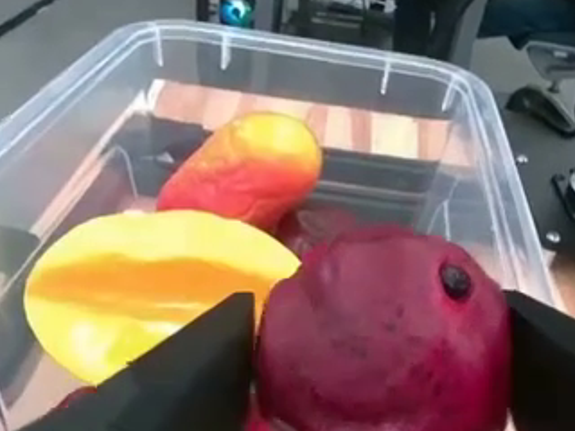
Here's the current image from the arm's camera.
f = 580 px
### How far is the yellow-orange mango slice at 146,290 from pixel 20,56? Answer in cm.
273

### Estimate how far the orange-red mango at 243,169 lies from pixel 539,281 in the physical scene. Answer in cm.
14

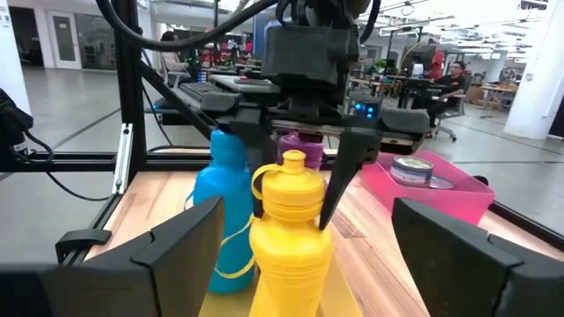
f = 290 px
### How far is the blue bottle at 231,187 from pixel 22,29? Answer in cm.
646

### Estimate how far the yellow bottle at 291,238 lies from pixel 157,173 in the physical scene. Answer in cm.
51

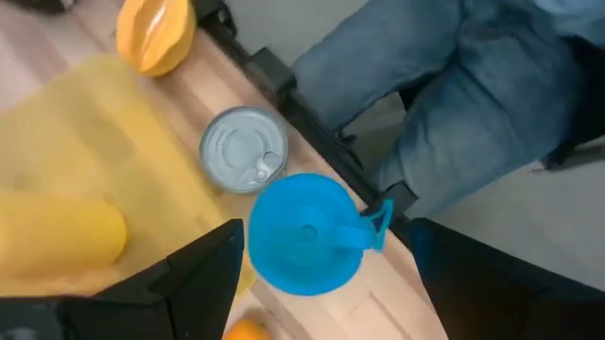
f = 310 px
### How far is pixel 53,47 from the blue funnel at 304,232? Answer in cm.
42

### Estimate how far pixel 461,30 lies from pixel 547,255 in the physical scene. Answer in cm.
83

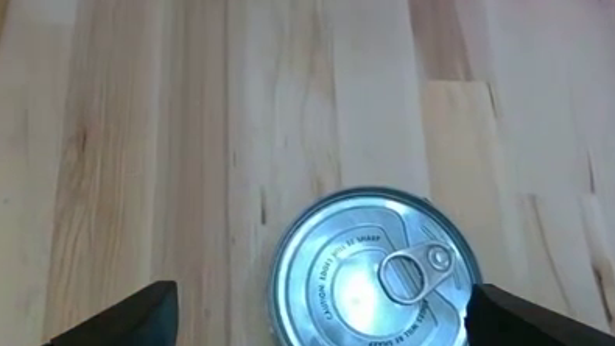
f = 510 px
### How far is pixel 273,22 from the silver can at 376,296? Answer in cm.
15

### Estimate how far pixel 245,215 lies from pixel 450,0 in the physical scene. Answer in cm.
17

